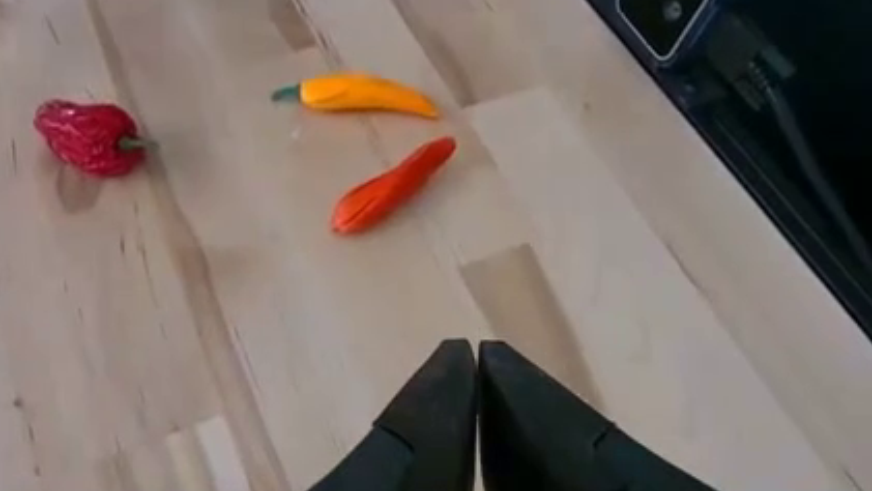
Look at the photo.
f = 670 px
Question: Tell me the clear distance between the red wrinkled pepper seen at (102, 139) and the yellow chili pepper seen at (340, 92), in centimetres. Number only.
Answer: 5.3

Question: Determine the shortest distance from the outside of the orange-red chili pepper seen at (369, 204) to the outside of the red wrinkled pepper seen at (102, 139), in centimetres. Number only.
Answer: 7.7

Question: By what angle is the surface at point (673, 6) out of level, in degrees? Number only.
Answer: 82

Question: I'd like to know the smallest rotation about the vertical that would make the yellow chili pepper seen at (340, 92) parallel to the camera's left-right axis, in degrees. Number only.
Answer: 1

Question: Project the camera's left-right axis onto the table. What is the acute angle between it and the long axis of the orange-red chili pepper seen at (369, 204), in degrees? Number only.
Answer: 39

